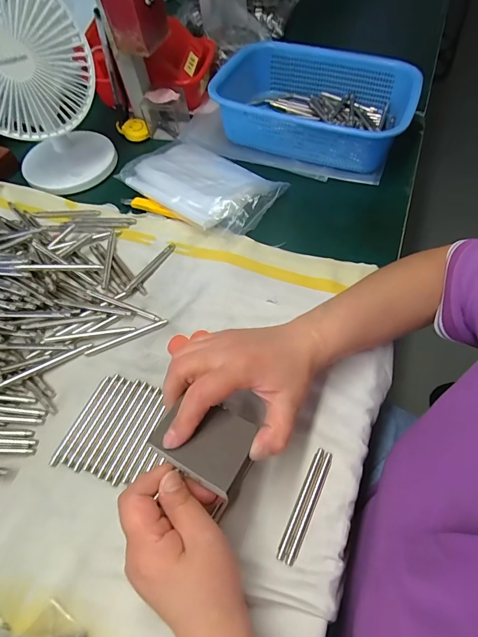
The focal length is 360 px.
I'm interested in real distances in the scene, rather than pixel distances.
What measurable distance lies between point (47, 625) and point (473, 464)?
34.0 centimetres

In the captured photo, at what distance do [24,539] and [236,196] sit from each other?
417 mm

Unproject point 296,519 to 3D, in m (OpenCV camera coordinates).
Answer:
(0.052, 0.170, 0.294)

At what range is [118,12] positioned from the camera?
50.1 centimetres

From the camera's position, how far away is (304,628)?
261 mm

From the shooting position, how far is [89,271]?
472 millimetres

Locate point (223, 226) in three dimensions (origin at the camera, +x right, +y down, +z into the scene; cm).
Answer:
(-1.4, -11.6, 47.1)

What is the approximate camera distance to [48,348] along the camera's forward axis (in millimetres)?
410

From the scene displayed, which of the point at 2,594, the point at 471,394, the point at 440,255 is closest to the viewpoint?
the point at 471,394

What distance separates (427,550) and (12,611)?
0.32 metres

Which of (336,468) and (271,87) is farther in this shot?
(271,87)

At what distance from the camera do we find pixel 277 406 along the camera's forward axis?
26.3 centimetres

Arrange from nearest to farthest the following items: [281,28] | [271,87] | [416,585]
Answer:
[416,585] < [271,87] < [281,28]

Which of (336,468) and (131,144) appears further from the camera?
(131,144)

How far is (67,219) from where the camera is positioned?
54.3 centimetres

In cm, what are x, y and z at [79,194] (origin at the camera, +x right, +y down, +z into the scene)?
(-22.6, -17.9, 56.2)

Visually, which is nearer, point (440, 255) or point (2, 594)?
point (2, 594)

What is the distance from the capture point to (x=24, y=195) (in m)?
0.57

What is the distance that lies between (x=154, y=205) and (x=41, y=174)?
200 mm

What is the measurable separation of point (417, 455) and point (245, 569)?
16.7 cm

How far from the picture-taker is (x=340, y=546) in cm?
28.2

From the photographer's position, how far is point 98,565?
303 millimetres

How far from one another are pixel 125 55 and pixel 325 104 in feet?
1.02
